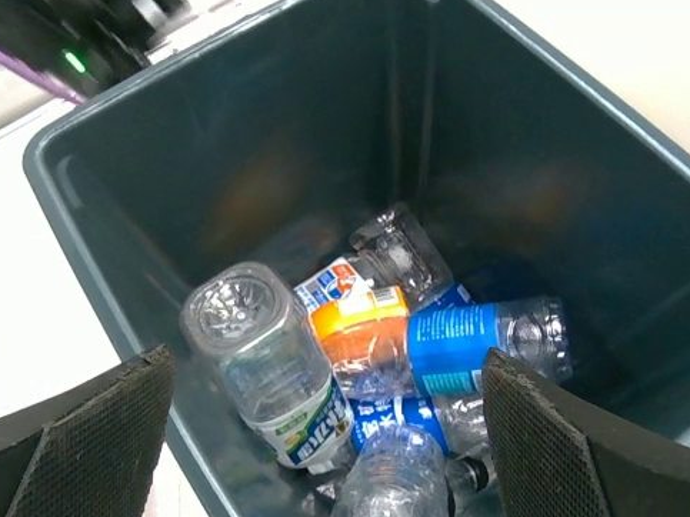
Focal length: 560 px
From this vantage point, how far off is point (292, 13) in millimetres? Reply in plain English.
343 millimetres or so.
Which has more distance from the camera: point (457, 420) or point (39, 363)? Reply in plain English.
Point (39, 363) lies farther out.
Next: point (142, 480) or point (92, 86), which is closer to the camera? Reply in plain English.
Point (142, 480) is nearer the lens.
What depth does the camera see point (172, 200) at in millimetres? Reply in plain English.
About 382 millimetres from the camera.
